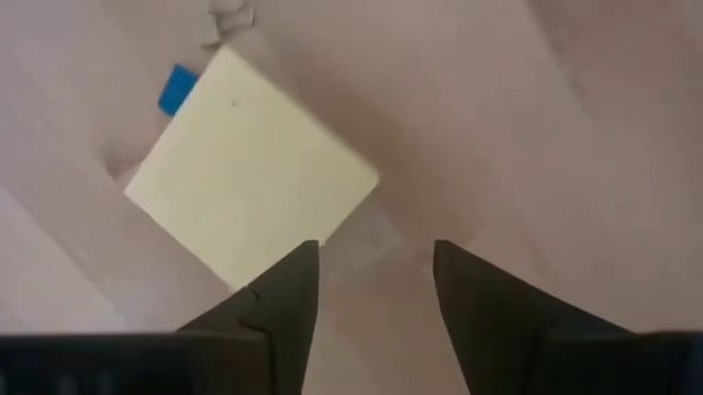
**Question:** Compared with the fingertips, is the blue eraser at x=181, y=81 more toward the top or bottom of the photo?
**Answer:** top

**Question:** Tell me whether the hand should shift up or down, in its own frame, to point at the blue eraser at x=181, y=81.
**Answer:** up

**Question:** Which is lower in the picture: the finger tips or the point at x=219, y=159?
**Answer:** the finger tips

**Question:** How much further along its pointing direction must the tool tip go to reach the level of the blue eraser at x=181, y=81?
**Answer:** 2.5 in

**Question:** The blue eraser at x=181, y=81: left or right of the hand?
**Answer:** left

